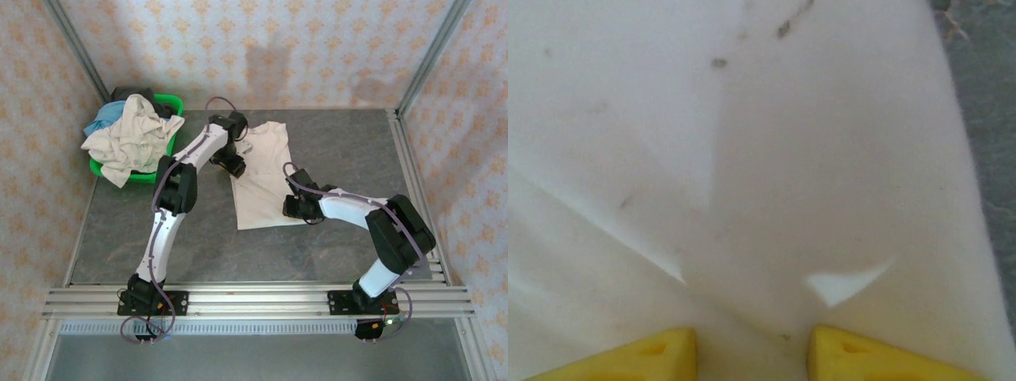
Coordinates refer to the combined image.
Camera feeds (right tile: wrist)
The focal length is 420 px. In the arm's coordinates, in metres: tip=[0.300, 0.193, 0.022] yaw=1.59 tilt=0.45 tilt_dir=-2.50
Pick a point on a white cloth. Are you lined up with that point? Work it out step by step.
White cloth: pixel (727, 151)
Where the gripper would land: (755, 343)
Offset right in the picture ≈ -0.006 m
Offset up in the picture ≈ 0.044 m
Picture right, in the arm's axes = (cos(yaw), sin(yaw)) = (cos(1.59), sin(1.59)) = (-0.019, 1.000)
Picture up, in the arm's axes = (-sin(yaw), cos(yaw)) = (-1.000, -0.019)
Move = offset right · picture right + offset up · picture up = -0.006 · (-0.019, 1.000) + 0.044 · (-1.000, -0.019) = (-0.044, -0.007) m
Target = tip + move = (0.300, 0.193) + (-0.044, -0.007) = (0.256, 0.186) m
Length of the move = √((-0.044)² + (-0.007)²) = 0.045 m
Lined up (within 0.02 m)? 0.045 ≥ 0.02, so no
